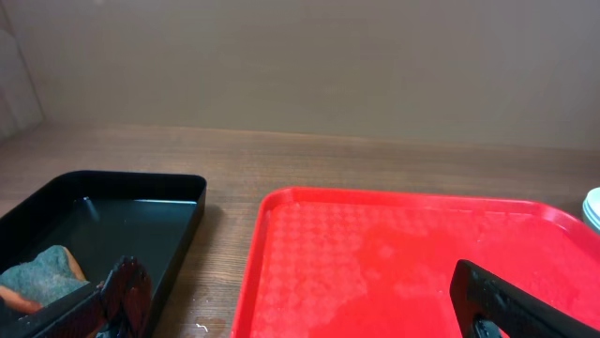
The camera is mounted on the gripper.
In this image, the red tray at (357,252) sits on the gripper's right.
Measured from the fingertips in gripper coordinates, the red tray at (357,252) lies 6.4 cm to the right, 15.8 cm down and 19.3 cm forward.
